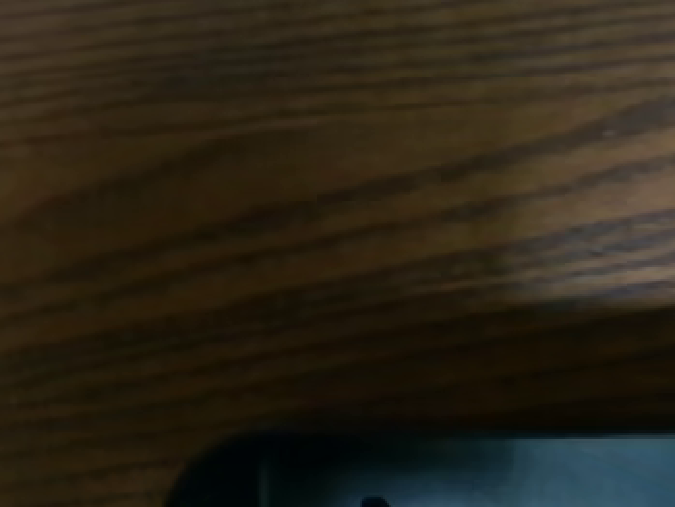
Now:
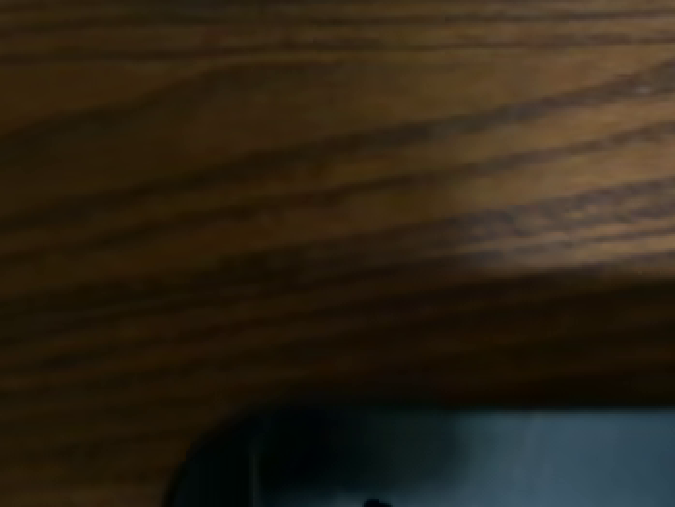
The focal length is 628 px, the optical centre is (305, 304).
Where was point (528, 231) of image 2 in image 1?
[506, 268]
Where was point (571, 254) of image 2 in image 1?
[547, 289]
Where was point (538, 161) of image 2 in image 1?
[512, 204]
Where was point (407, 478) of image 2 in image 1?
[398, 499]
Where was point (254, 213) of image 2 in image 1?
[256, 261]
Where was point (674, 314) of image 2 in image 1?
[651, 343]
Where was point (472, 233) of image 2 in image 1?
[453, 272]
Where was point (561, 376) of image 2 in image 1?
[543, 403]
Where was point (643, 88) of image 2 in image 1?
[610, 131]
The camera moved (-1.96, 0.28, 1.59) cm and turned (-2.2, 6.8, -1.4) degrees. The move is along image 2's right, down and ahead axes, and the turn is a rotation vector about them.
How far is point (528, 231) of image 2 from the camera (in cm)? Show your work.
In image 1: (506, 268)
Lens distortion: small
With the camera's turn undone = (506, 268) rotated by (2.2, -6.8, 1.4) degrees = (428, 249)
Disparity in x = 428 - 528 = -100 px
Pixels from centre = 428 - 305 = 123 px
Depth = (focal length · move right - pixels from centre · move ahead) / disparity = (628 · (-1.96) - 123 · 1.59) / (-100) = (-1230.88 - 195.57) / (-100) = -1426.45 / (-100) = 14.3 cm
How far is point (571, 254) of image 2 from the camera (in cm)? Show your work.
In image 1: (547, 289)
Lens distortion: small
With the camera's turn undone = (547, 289) rotated by (2.2, -6.8, 1.4) degrees = (466, 271)
Disparity in x = 466 - 571 = -105 px
Pixels from centre = 466 - 305 = 161 px
Depth = (focal length · move right - pixels from centre · move ahead) / disparity = (628 · (-1.96) - 161 · 1.59) / (-105) = (-1230.88 - 255.99) / (-105) = -1486.87 / (-105) = 14.2 cm
